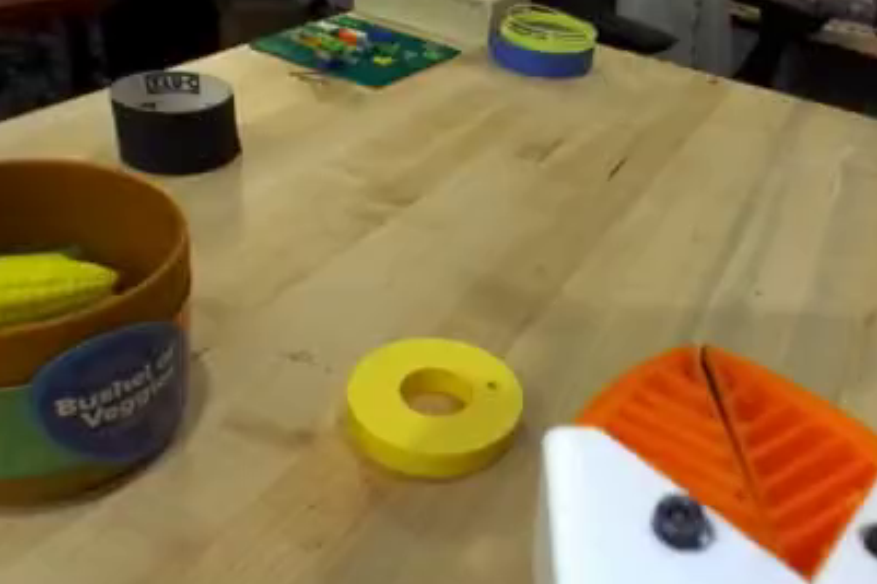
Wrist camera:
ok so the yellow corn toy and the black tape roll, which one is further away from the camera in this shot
black tape roll
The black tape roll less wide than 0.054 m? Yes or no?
No
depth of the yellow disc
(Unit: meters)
0.416
